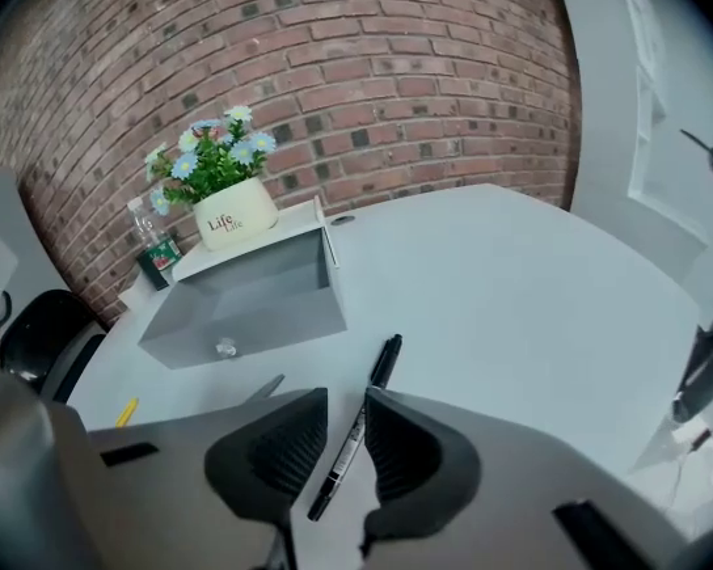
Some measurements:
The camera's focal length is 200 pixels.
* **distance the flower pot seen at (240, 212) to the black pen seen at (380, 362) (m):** 0.259
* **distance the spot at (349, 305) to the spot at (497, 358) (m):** 0.151
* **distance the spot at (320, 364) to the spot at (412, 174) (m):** 0.548
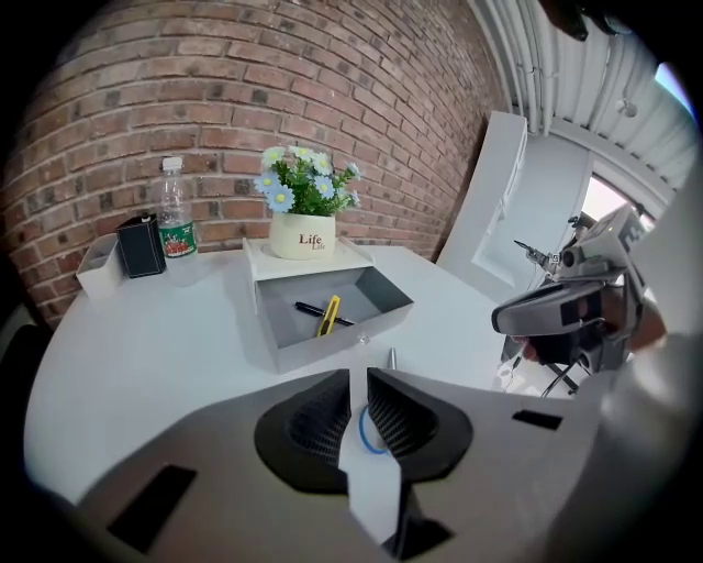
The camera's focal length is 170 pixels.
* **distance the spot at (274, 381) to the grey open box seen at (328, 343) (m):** 0.081
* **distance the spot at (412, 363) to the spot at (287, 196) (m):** 0.304
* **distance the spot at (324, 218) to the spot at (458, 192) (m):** 1.275
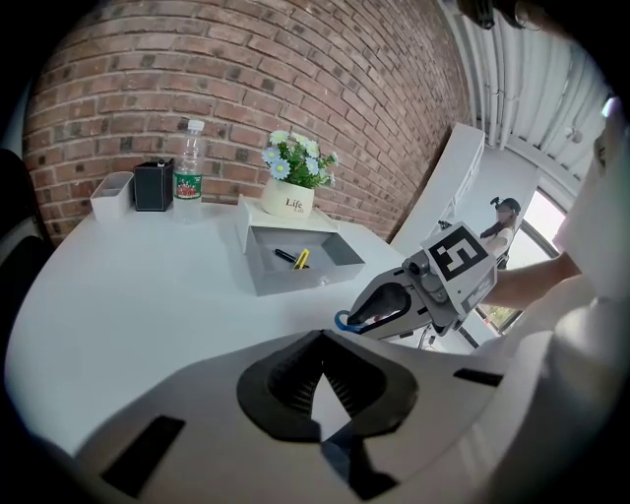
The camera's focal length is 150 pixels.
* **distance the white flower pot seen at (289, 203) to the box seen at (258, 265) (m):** 0.165
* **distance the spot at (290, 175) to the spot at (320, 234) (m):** 0.169
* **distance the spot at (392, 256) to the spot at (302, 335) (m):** 0.657
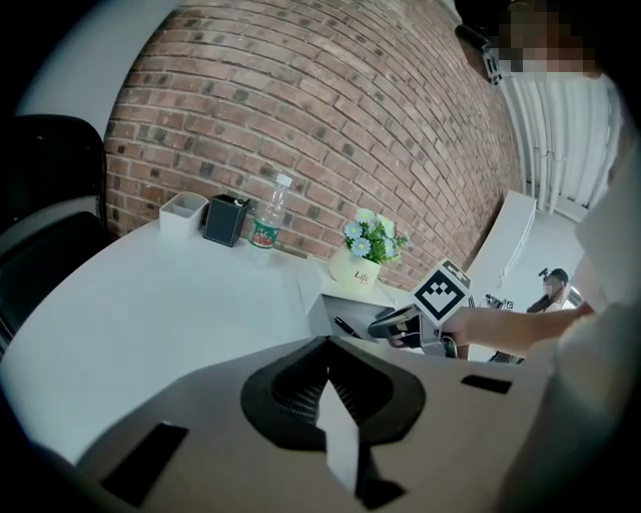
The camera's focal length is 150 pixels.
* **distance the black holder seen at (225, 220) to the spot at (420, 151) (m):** 0.745
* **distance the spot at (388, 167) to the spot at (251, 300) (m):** 0.605
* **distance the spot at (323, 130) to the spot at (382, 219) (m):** 0.353
